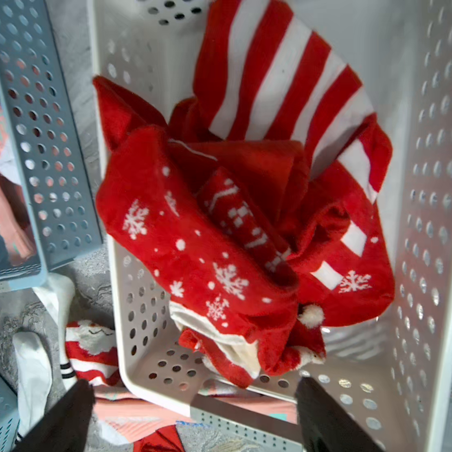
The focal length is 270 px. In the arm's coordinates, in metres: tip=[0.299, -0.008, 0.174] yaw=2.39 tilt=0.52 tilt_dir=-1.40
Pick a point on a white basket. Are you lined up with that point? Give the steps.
White basket: pixel (422, 49)
Spot straight below the gripper: (243, 323)
Gap right in the picture ≈ 0.083 m
Gap up in the picture ≈ 0.146 m
Picture right, in the arm's axes = (cos(yaw), sin(yaw)) = (cos(2.39), sin(2.39)) = (-0.731, 0.683)
Picture up, in the arm's axes = (-sin(yaw), cos(yaw)) = (-0.683, -0.731)
Move = gap right * picture right + gap up * picture up = 0.083 * (-0.731, 0.683) + 0.146 * (-0.683, -0.731) = (-0.160, -0.050) m
New position = tip + move = (0.299, -0.008) + (-0.160, -0.050) = (0.139, -0.058) m
Length of the move = sqrt((-0.160)^2 + (-0.050)^2) = 0.168 m
Lined up (within 0.02 m)? 0.168 >= 0.02, so no
